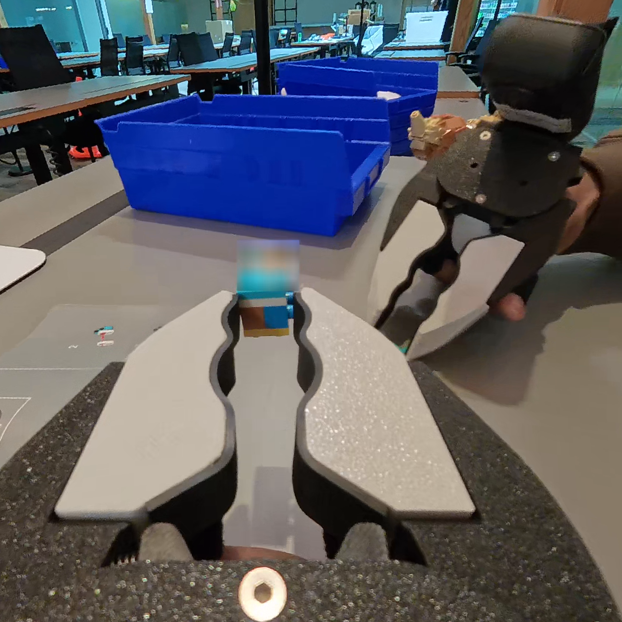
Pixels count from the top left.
Who's closer to the camera, point x=527, y=318 or the brown lego animal near x=434, y=132?
Answer: In the comparison between point x=527, y=318 and the brown lego animal near x=434, y=132, the closer to the camera is point x=527, y=318.
What depth would a depth sensor at the camera report for point x=552, y=245 (inches)?
Answer: In camera coordinates, point x=552, y=245 has a depth of 9.4 inches.
Looking at this photo, what's the depth of point x=272, y=110 (inches)?
Answer: The distance from the camera to point x=272, y=110 comes out to 21.5 inches.
Tell me if point x=29, y=270 is nearer to the camera than 22 inches.
Answer: yep
